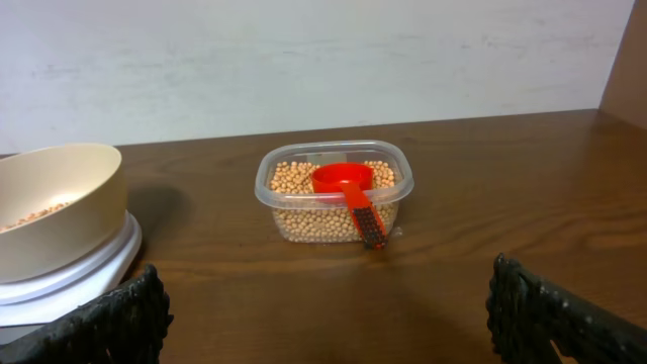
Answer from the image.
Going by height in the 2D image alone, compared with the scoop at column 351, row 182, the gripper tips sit lower.
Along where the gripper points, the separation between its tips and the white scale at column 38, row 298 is 13.8 cm.
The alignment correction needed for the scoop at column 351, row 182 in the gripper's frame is 2.8 cm to the right and 6.2 cm down.
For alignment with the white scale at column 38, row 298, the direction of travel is left.
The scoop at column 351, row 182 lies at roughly 31.5 cm from the camera.
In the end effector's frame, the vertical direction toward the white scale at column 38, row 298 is down.
